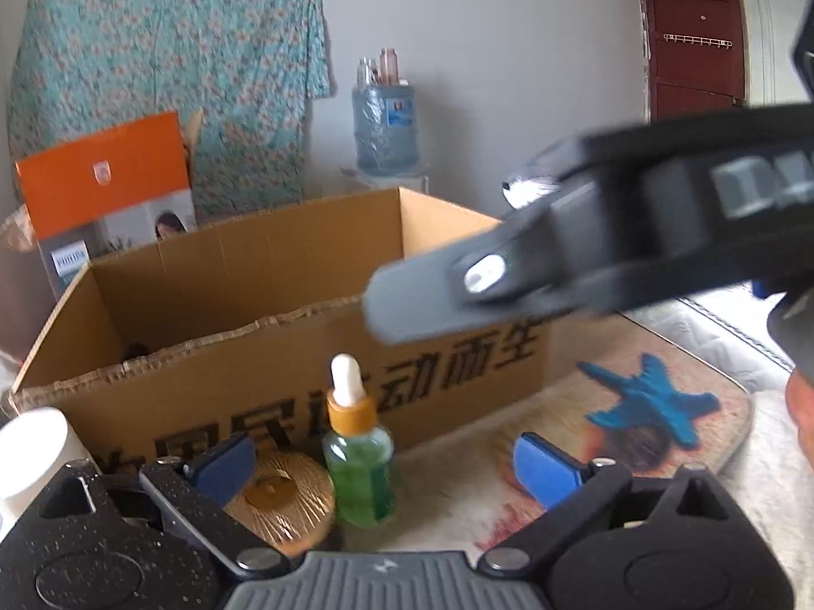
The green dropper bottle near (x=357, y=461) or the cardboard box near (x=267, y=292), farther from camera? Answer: cardboard box
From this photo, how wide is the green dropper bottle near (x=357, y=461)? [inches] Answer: 1.3
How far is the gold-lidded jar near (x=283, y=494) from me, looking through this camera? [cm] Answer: 18.5
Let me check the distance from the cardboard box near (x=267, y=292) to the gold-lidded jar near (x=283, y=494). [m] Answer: 0.256
